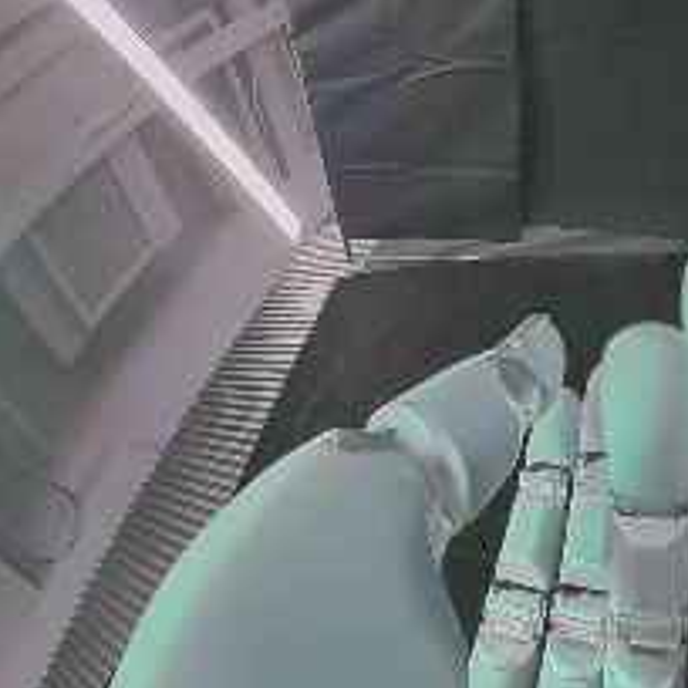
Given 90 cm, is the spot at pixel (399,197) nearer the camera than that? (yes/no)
No
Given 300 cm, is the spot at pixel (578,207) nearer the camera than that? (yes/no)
Yes
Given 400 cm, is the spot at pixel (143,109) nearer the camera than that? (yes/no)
Yes
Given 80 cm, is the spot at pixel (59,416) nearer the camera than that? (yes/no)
No
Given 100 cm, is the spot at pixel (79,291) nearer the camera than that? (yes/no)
No
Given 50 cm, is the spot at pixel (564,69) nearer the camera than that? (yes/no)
No
